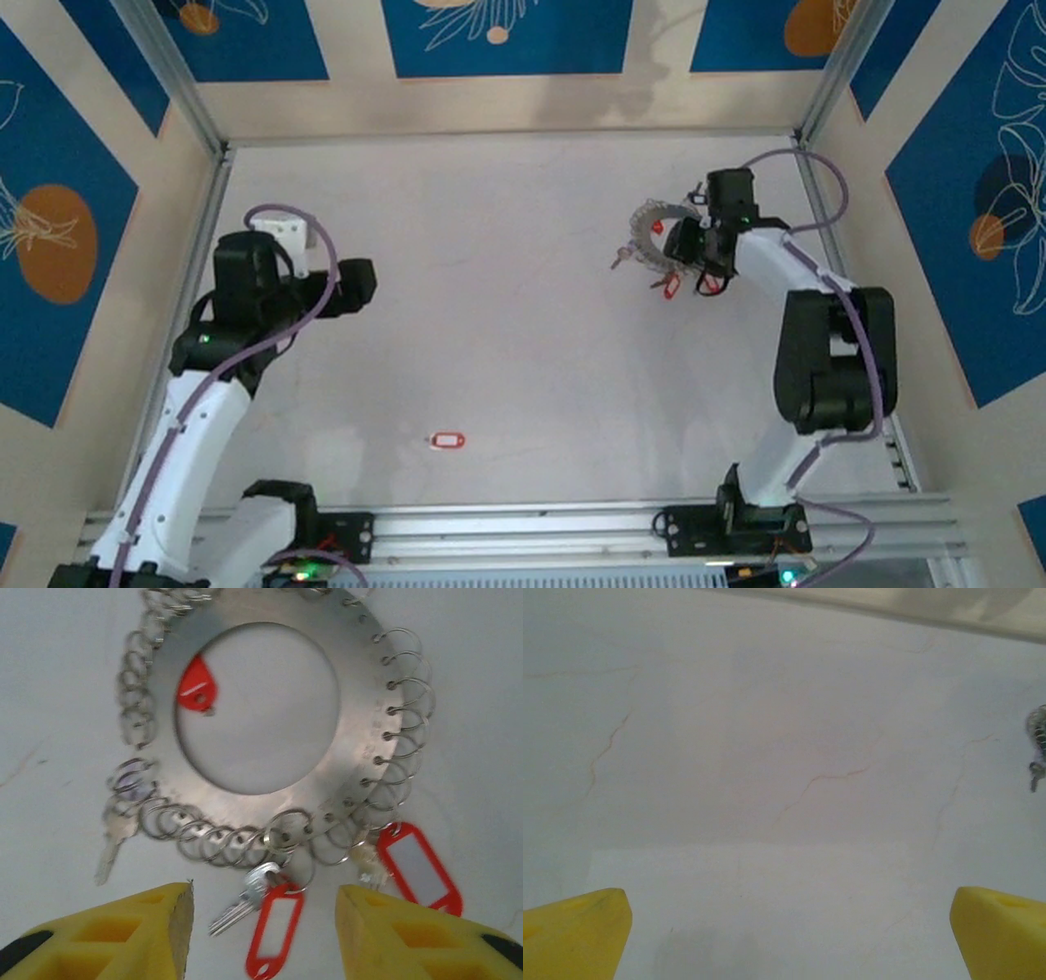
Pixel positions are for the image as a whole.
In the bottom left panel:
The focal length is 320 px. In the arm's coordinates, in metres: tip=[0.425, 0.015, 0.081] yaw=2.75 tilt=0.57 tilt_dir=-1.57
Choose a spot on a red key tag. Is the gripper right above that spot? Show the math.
Red key tag: at (274, 926)
Spot straight below the gripper: (295, 860)
Gap right in the image ≈ -0.010 m
Gap up in the image ≈ -0.032 m
Image right, in the arm's axes = (cos(yaw), sin(yaw)) = (cos(2.75), sin(2.75)) = (-0.924, 0.382)
Image up, in the arm's axes = (-sin(yaw), cos(yaw)) = (-0.382, -0.924)
Move = gap right * image right + gap up * image up = -0.010 * (-0.924, 0.382) + (-0.032) * (-0.382, -0.924) = (0.021, 0.026) m
Goal = tip + move = (0.425, 0.015) + (0.021, 0.026) = (0.446, 0.041) m
Distance to move = sqrt(0.021^2 + 0.026^2) = 0.033 m
Lined up (within 0.02 m)? 0.033 >= 0.02, so no
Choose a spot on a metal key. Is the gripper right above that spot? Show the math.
Metal key: at (241, 901)
Spot straight below the gripper: (295, 860)
Gap right in the image ≈ -0.027 m
Gap up in the image ≈ -0.023 m
Image right, in the arm's axes = (cos(yaw), sin(yaw)) = (cos(2.75), sin(2.75)) = (-0.924, 0.382)
Image up, in the arm's axes = (-sin(yaw), cos(yaw)) = (-0.382, -0.924)
Move = gap right * image right + gap up * image up = -0.027 * (-0.924, 0.382) + (-0.023) * (-0.382, -0.924) = (0.034, 0.011) m
Goal = tip + move = (0.425, 0.015) + (0.034, 0.011) = (0.459, 0.026) m
Distance to move = sqrt(0.034^2 + 0.011^2) = 0.036 m
Lined up (within 0.02 m)? 0.036 >= 0.02, so no
